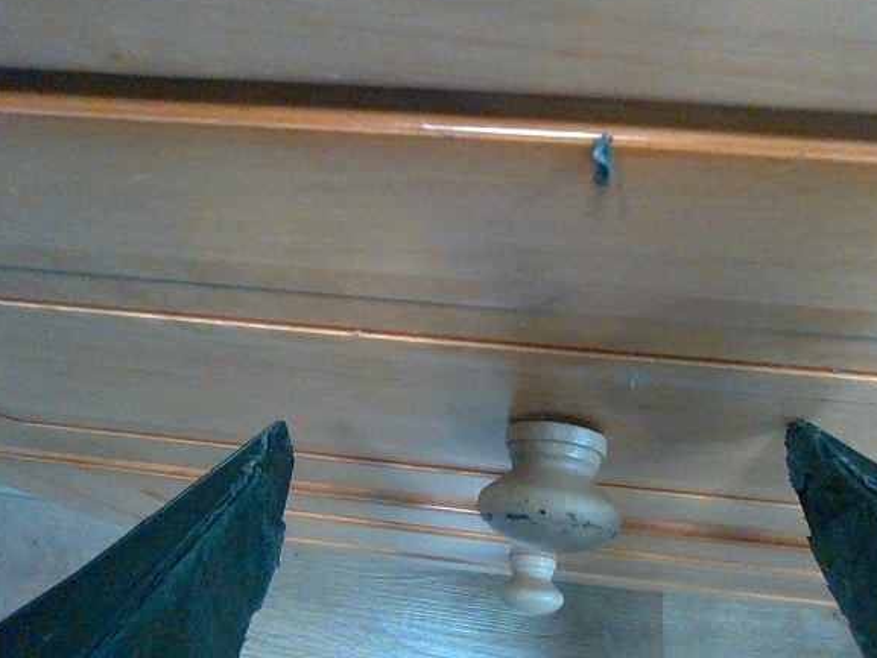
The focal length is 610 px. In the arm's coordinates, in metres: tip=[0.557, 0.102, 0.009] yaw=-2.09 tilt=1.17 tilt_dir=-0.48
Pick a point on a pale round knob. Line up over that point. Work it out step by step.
Pale round knob: at (547, 494)
Where the gripper would land: (528, 436)
Gap right in the image ≈ 0.002 m
Gap up in the image ≈ -0.010 m
Image right, in the arm's axes = (cos(yaw), sin(yaw)) = (cos(-2.09), sin(-2.09)) = (-0.496, -0.868)
Image up, in the arm's axes = (-sin(yaw), cos(yaw)) = (0.868, -0.496)
Move = gap right × image right + gap up × image up = 0.002 × (-0.496, -0.868) + (-0.010) × (0.868, -0.496) = (-0.010, 0.003) m
Target = tip + move = (0.557, 0.102) + (-0.010, 0.003) = (0.547, 0.105) m
Length of the move = √((-0.010)² + 0.003²) = 0.010 m
Lined up before the move (within 0.02 m)? 0.010 < 0.02, so yes
